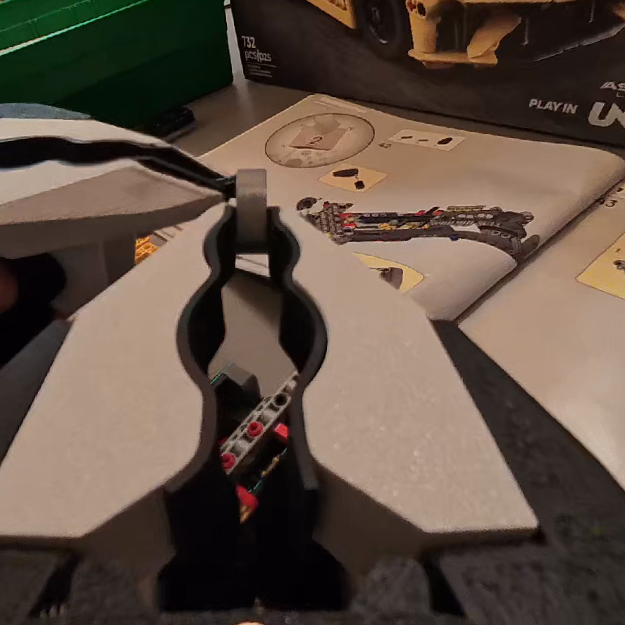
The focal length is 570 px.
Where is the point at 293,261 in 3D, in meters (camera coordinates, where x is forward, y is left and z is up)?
(0.111, 0.005, 0.011)

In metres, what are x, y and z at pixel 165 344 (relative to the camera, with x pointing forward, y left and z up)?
(0.089, 0.024, -0.005)

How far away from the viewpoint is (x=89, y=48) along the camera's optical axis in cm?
43.7

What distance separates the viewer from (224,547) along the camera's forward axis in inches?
8.04

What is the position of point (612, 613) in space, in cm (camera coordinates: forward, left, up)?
(6.2, -2.9, -3.0)

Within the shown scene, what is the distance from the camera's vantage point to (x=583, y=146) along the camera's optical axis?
37.6 centimetres

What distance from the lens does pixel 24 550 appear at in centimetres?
6.2

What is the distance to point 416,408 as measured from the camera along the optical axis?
82mm

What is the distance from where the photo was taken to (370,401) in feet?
0.27

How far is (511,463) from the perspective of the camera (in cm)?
7.6

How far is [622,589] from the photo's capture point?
64 mm

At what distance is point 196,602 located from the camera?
0.660 feet
